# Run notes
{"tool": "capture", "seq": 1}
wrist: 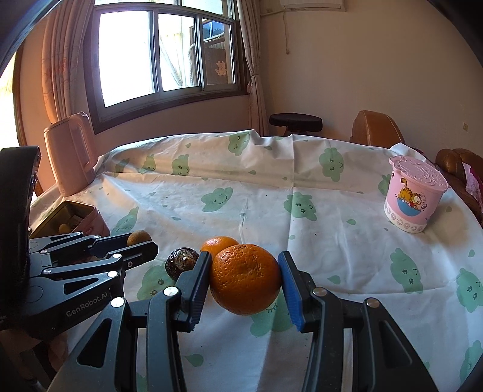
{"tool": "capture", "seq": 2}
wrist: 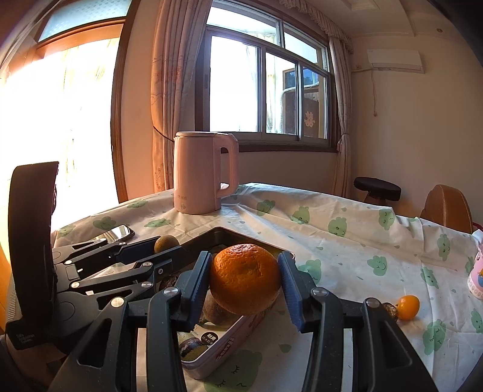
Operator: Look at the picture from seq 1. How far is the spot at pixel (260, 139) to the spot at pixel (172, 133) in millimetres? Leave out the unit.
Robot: 1300
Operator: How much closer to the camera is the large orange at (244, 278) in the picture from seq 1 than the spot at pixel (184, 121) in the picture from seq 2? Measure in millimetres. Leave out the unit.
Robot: 907
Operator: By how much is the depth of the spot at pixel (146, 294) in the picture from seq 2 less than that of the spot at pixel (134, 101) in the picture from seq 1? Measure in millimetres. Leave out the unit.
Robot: 937
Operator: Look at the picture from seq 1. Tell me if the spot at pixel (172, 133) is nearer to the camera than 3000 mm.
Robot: yes
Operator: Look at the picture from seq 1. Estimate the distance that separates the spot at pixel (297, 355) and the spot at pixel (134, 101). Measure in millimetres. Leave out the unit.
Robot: 1543
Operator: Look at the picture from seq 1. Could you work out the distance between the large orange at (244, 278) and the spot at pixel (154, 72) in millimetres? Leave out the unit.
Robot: 1642
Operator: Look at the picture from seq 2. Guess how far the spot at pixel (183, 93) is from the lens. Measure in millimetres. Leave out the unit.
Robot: 890
